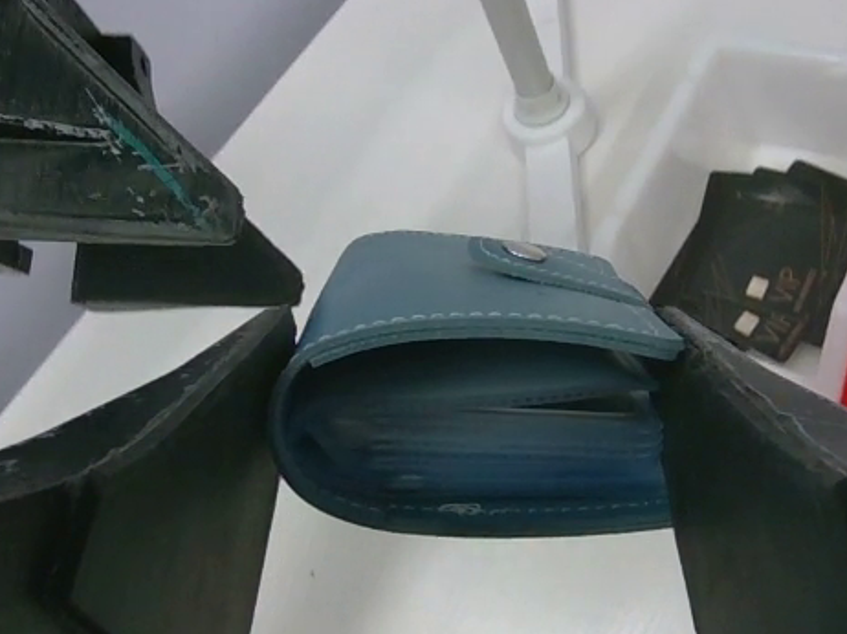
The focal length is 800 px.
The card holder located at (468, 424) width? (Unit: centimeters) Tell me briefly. The width of the card holder located at (468, 424) is 6 cm.
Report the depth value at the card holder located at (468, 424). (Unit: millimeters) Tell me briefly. The z-distance from the camera to the card holder located at (468, 424) is 129 mm.
